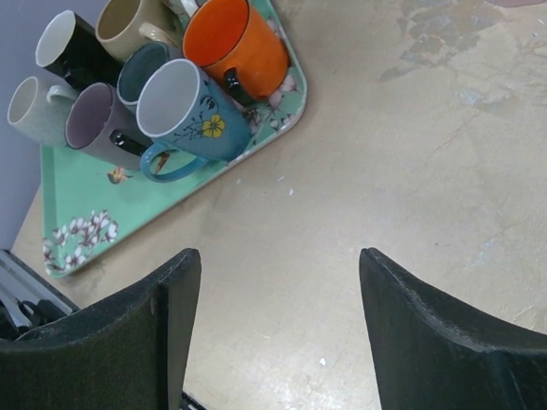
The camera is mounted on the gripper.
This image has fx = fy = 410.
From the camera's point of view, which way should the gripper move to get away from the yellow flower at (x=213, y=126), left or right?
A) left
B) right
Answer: B)
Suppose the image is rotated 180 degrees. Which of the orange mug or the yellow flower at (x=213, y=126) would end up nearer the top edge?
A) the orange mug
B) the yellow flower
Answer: B)
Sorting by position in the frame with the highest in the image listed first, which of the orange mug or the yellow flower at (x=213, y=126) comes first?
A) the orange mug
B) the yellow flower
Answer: A)
